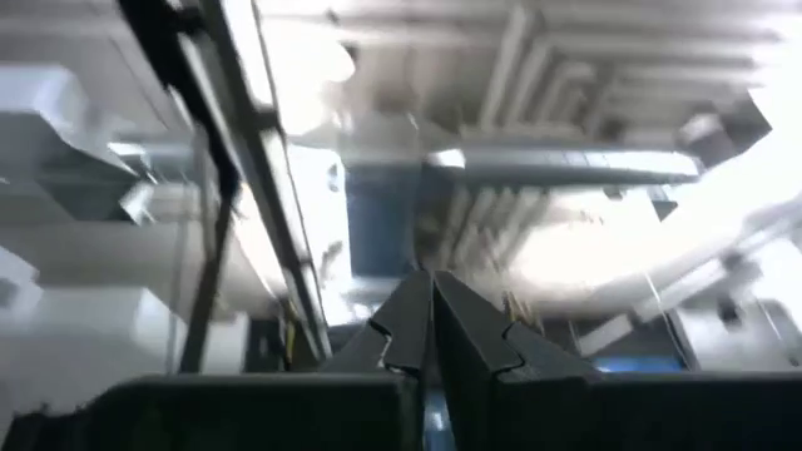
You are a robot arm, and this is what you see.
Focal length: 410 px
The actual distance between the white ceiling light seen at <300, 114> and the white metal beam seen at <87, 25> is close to 64.0 cm.
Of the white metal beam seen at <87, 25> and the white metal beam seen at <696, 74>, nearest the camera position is the white metal beam seen at <87, 25>.
